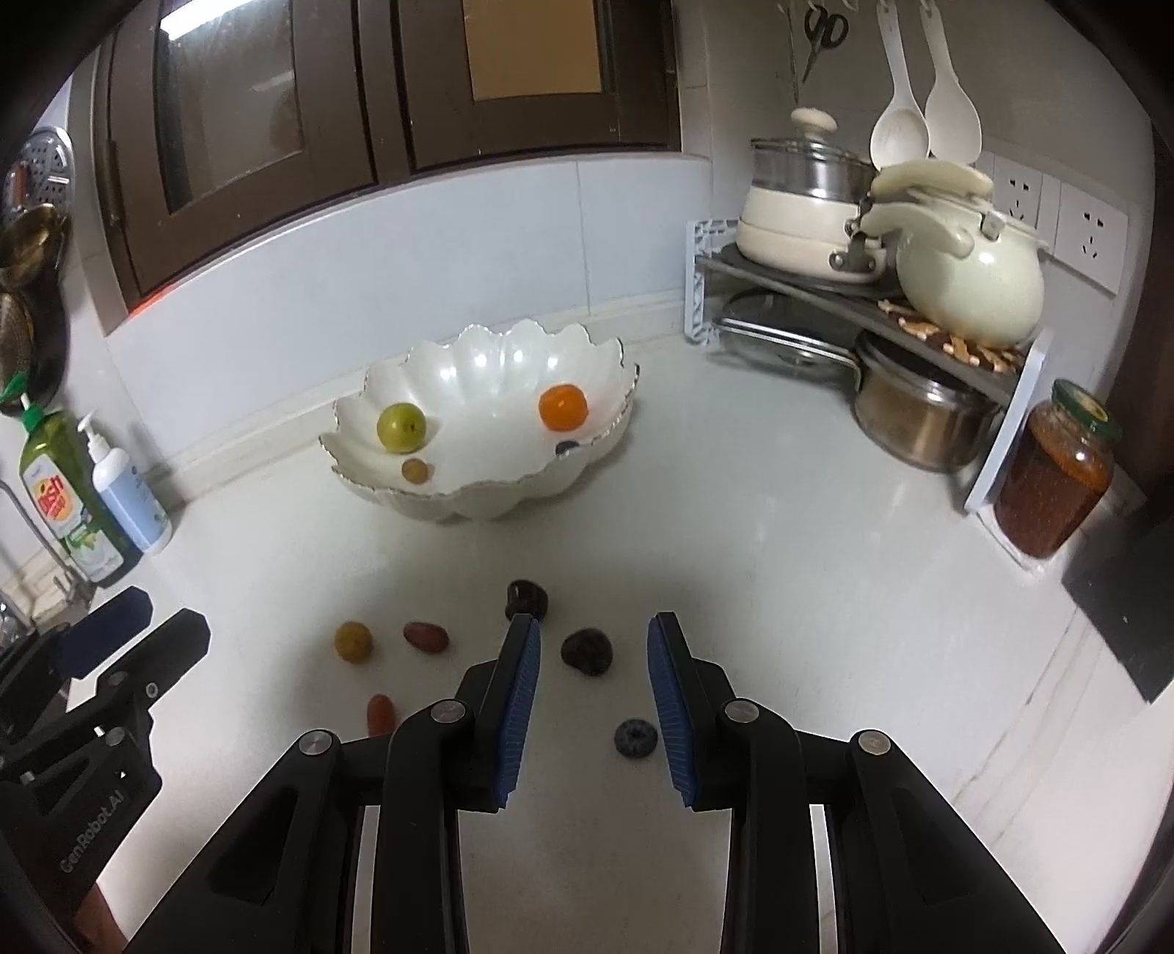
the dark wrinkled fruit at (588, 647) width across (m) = 0.029
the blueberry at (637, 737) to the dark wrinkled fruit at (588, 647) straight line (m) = 0.057
